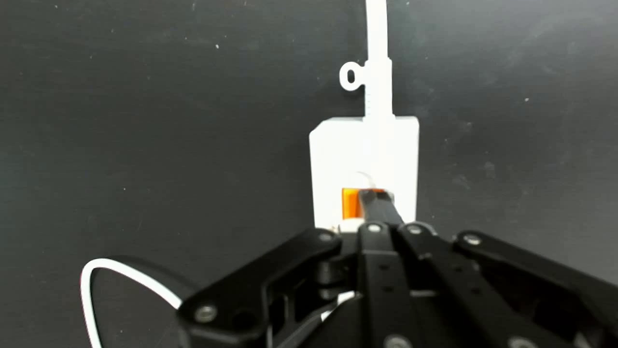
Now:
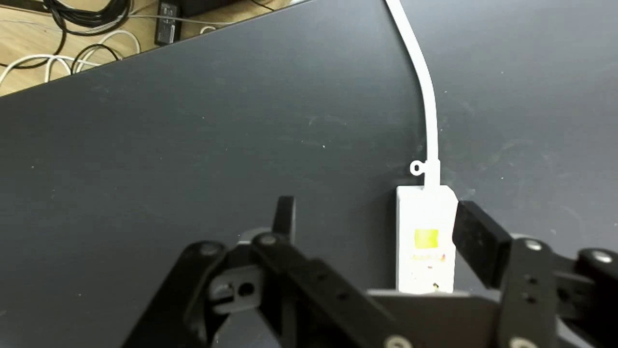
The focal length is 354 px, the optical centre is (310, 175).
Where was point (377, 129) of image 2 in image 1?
[297, 10]
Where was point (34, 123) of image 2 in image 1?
out of view
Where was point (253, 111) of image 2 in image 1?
out of view
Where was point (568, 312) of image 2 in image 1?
on the gripper
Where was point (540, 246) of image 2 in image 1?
on the gripper
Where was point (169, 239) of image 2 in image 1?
[48, 189]
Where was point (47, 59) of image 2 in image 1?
hidden
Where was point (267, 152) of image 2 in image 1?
[142, 59]
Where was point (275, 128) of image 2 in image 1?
[148, 17]
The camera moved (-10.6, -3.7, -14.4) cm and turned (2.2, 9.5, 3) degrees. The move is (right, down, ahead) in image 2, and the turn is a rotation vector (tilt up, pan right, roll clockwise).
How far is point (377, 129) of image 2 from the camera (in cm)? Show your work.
Match in image 1: (297, 10)
Lens distortion: small
Corrected for the turn = (297, 10) rotated by (-2.2, -9.5, -3) degrees = (230, 25)
Disparity in x = 230 - 377 = -147 px
Pixels from centre = 230 - 310 = -80 px
Depth = (focal length · move right - pixels from centre · move ahead) / disparity = (354 · (-10.6) - (-80) · (-14.4)) / (-147) = (-3752.4 - 1152) / (-147) = -4904.4 / (-147) = 33.4 cm
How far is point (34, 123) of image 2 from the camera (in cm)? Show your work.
Match in image 1: out of view, so can't triangulate
Depth ≈ 38.4 cm
